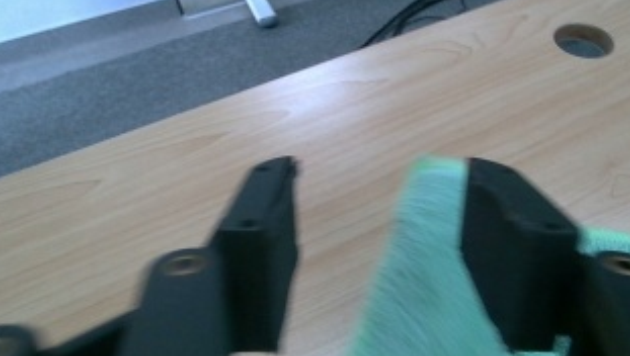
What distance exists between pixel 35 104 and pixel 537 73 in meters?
1.48

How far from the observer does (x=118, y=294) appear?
266mm

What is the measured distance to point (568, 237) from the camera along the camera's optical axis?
71mm

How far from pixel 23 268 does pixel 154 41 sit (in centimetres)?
140.7

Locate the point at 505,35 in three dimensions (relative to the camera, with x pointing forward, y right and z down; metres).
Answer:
(0.373, 0.165, -0.124)

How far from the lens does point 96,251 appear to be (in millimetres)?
287

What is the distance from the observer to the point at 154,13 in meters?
1.59

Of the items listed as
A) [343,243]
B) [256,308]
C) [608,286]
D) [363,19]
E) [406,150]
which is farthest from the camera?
[363,19]

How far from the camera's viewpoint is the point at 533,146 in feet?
0.97

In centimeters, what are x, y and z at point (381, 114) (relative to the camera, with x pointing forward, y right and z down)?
(33.2, 5.1, -4.8)

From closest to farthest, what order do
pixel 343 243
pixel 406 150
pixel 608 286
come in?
pixel 608 286 < pixel 343 243 < pixel 406 150

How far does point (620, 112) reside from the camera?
30.6cm

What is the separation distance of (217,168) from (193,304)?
256 millimetres

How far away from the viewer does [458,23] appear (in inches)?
15.37

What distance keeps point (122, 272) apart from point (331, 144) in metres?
0.16

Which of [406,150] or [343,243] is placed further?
[406,150]

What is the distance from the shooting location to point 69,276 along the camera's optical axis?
10.95 inches

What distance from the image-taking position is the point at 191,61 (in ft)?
4.78

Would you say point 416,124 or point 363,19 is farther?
point 363,19

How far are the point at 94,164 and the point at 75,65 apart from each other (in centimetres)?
136.9

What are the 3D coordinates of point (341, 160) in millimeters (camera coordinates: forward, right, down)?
(308, 19, -12)

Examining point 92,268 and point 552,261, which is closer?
point 552,261

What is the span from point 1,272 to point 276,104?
0.697ft
